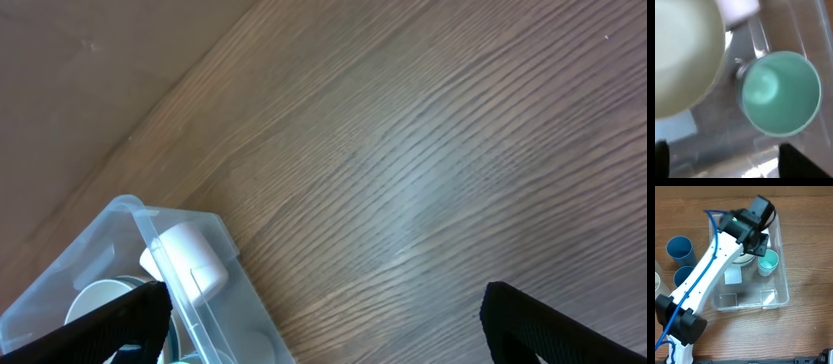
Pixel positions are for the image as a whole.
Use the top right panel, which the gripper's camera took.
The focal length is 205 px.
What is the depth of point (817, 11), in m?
0.311
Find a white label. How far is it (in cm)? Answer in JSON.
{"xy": [669, 130], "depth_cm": 30.9}
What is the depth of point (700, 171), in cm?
31.9
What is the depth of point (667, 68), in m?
0.277
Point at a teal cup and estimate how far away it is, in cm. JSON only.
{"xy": [781, 92], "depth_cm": 27.3}
